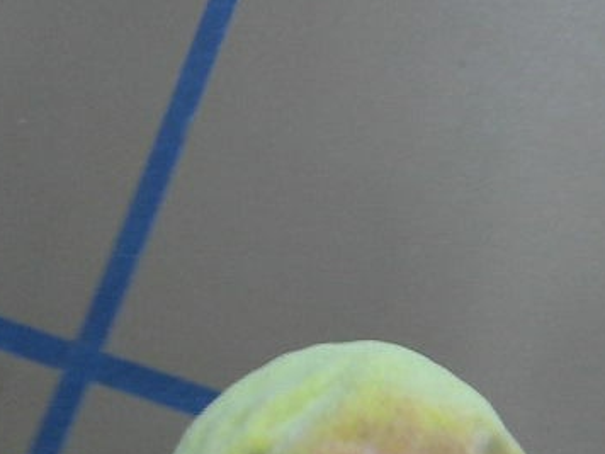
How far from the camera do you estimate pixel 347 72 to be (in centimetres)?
28.7

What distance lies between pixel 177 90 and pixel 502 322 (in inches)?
5.58

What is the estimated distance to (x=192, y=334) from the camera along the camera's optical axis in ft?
0.88

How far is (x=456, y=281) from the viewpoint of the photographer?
0.28 meters

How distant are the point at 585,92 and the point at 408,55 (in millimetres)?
68

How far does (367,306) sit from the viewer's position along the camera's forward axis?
275mm

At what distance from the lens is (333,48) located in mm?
288

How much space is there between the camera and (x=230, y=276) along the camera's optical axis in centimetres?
27.3

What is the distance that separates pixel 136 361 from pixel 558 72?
7.30 inches

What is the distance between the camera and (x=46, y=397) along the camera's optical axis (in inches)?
10.41

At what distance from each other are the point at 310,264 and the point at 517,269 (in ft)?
0.24

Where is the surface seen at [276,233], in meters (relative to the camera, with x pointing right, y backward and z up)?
(-0.009, -0.276, -0.002)

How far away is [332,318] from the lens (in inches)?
10.75

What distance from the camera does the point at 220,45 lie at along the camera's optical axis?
11.23 inches

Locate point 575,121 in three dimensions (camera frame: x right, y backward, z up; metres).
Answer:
(0.101, -0.289, 0.039)

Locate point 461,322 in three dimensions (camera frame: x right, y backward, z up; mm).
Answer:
(56, -276, -33)

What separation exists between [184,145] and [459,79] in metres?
0.10

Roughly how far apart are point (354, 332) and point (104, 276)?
0.09 metres
